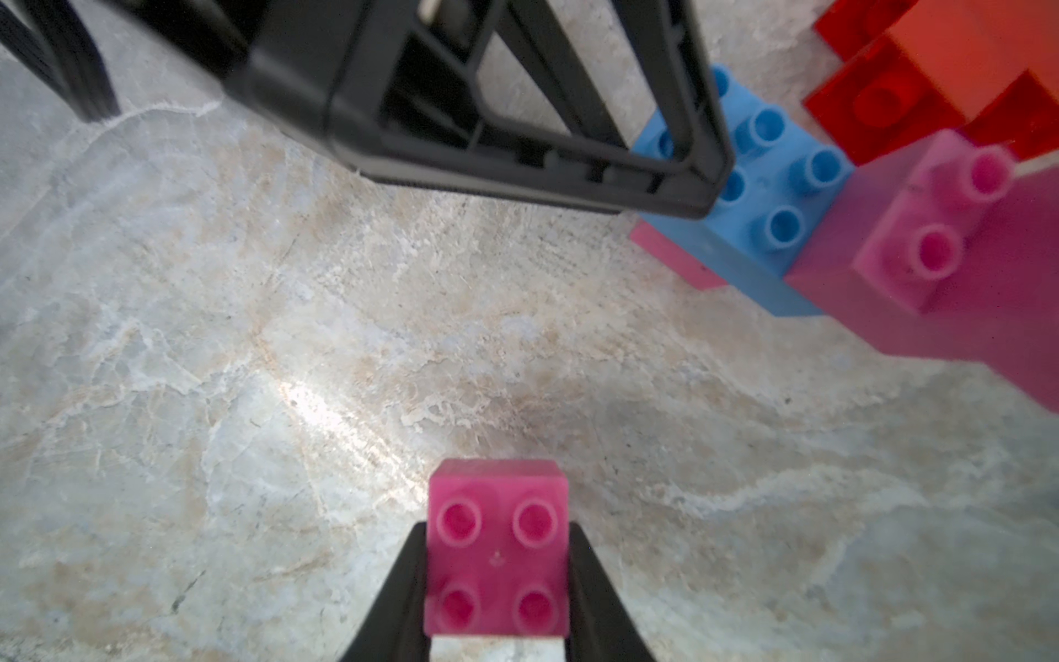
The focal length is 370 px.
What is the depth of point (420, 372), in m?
0.136
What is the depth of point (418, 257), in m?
0.136
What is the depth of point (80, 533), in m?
0.143
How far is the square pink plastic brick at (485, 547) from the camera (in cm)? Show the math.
Physical span ≈ 3.2 cm
Edges: (427, 547), (568, 548)
Apparent span = √((568 - 427)² + (548 - 547)²) = 141 px
Distance = focal length × physical span / apparent span = 370 × 3.2 / 141 = 8.4 cm
